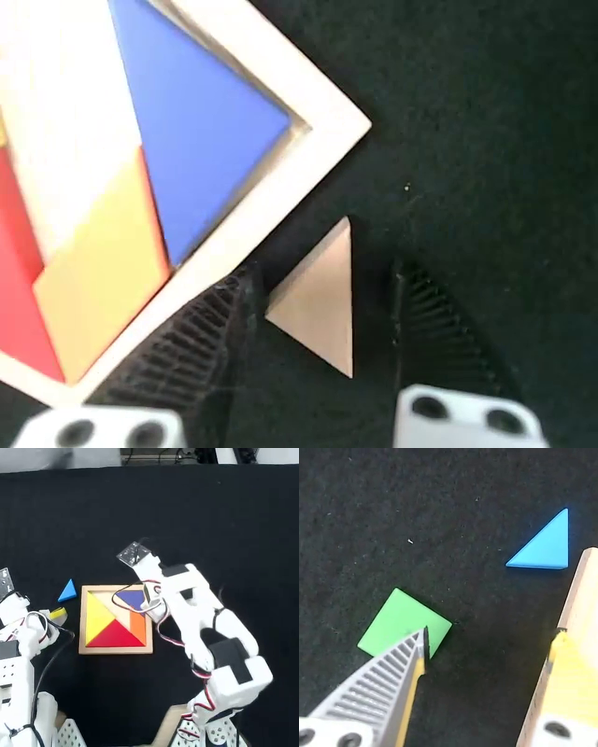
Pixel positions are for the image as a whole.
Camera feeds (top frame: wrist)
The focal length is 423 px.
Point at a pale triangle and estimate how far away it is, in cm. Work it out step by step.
Pixel: (322, 306)
Endpoints: (269, 298), (352, 296)
Size in the image = √((352 - 269)² + (298 - 296)²) = 83 px
Real size ≈ 2.4 cm
Depth = focal length × real size / size in the image = 423 × 2.4 / 83 = 12.2 cm
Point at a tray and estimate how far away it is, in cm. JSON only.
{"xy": [327, 116], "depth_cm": 10.0}
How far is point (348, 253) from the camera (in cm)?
11.7
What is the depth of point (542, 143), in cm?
11.1
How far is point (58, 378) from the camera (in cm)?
12.4
